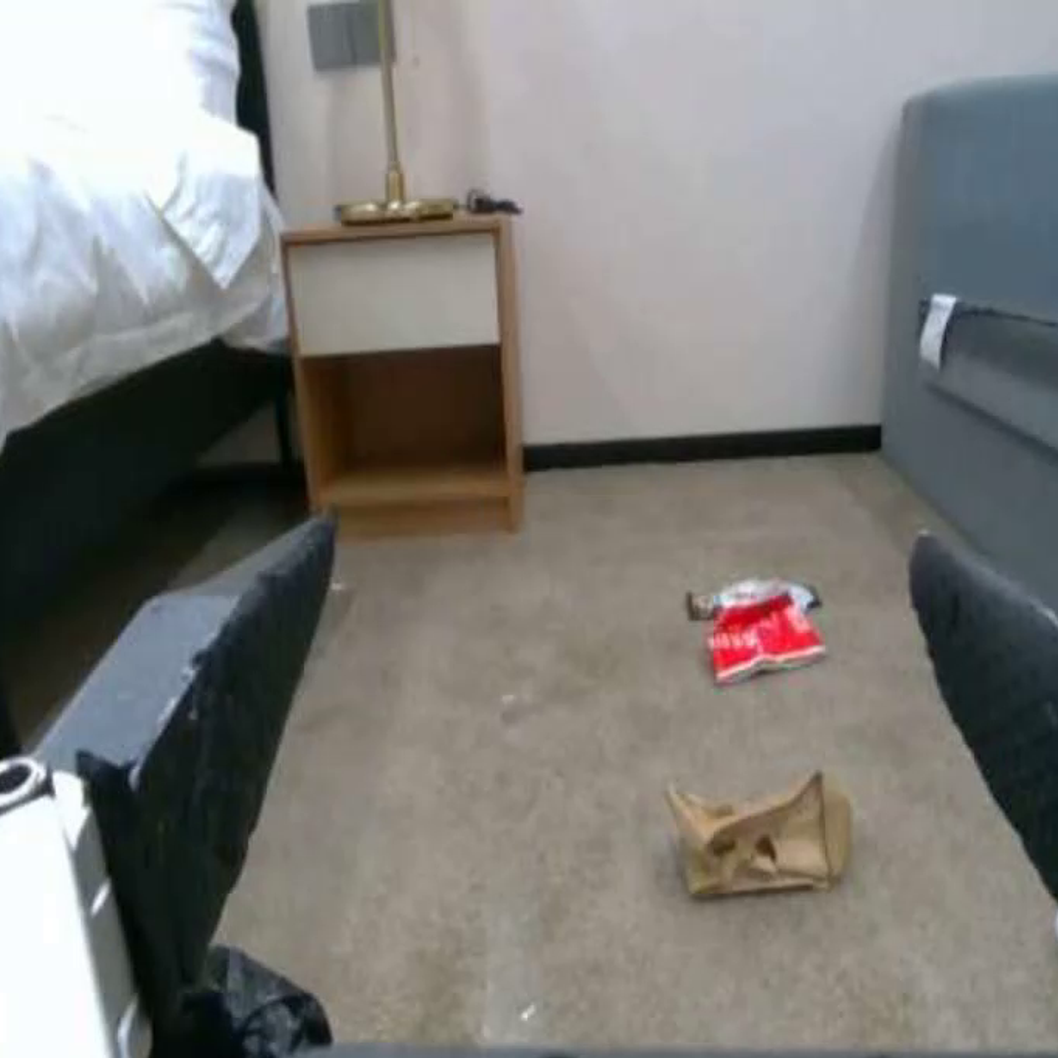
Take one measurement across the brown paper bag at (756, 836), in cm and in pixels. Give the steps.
Physical size: about 16.7 cm
Edge pixels: (682, 843), (851, 829)
Apparent size = sqrt((851 - 682)^2 + (843 - 829)^2) = 170 px
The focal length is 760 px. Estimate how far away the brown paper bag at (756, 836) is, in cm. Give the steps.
Depth = focal length * physical size / apparent size = 760 * 16.7 / 170 = 74.7 cm
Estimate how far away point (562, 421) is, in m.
1.767
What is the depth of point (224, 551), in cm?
145.9
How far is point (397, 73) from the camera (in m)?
1.599
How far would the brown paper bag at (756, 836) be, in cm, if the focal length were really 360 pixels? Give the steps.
Depth = focal length * physical size / apparent size = 360 * 16.7 / 170 = 35.4 cm
